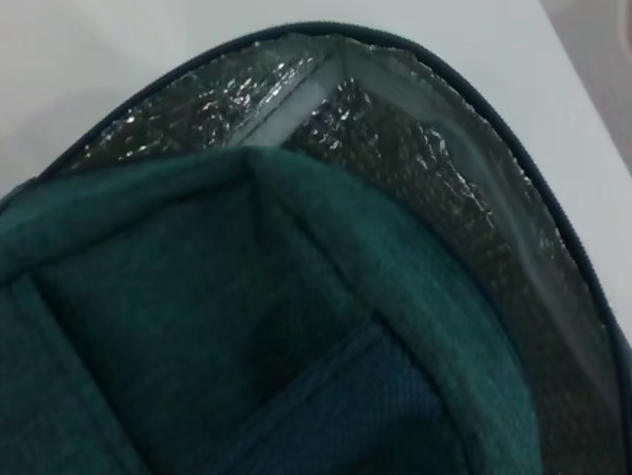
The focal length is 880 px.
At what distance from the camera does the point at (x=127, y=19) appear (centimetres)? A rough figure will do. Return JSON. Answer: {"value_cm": 43}
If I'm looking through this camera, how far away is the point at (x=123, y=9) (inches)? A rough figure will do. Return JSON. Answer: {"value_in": 17}
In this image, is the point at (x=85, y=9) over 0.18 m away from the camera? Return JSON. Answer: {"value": true}
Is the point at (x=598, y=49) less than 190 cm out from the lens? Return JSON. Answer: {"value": true}
